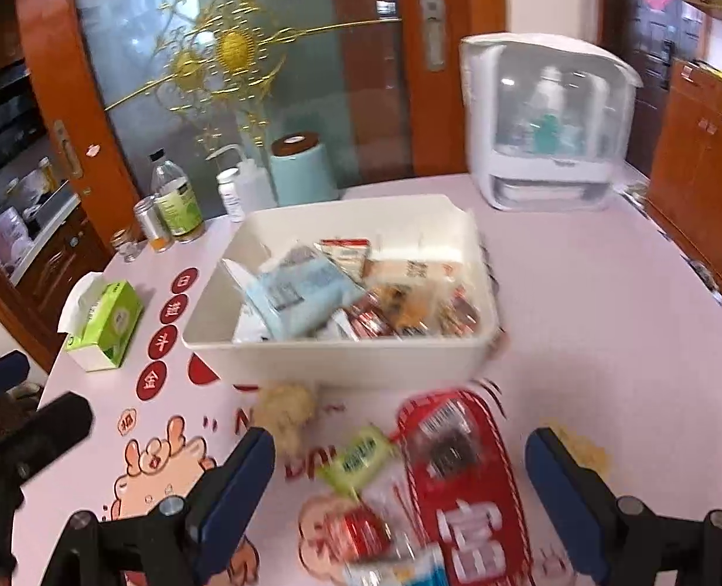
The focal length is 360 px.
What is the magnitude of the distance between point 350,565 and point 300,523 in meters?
0.069

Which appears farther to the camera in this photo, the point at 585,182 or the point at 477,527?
the point at 585,182

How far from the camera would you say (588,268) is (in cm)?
44.6

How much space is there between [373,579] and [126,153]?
2.774 feet

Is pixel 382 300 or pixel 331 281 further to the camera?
pixel 331 281

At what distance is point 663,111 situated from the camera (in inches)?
66.14

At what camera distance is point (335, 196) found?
65.1 centimetres

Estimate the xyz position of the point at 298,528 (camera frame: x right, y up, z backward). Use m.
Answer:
(-0.062, -0.210, -0.270)

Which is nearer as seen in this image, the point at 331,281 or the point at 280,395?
the point at 280,395

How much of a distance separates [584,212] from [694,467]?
1.558 ft

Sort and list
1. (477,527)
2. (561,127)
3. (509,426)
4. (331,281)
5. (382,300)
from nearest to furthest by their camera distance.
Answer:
1. (477,527)
2. (509,426)
3. (382,300)
4. (331,281)
5. (561,127)

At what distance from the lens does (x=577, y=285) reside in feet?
1.402

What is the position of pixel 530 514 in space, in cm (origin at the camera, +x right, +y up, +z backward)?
(14.5, -19.2, -24.2)

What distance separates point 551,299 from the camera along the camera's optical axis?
417 millimetres

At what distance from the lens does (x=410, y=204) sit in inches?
18.56

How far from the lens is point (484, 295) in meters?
0.335

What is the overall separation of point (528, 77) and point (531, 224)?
0.248 metres

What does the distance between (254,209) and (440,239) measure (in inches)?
13.26

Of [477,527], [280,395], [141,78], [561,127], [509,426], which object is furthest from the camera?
[141,78]

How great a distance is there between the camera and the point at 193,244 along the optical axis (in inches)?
25.88

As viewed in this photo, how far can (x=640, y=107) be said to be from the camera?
1.915 m

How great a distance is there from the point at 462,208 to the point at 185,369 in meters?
0.504

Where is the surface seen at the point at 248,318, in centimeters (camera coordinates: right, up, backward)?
(-13.5, -2.9, -41.6)
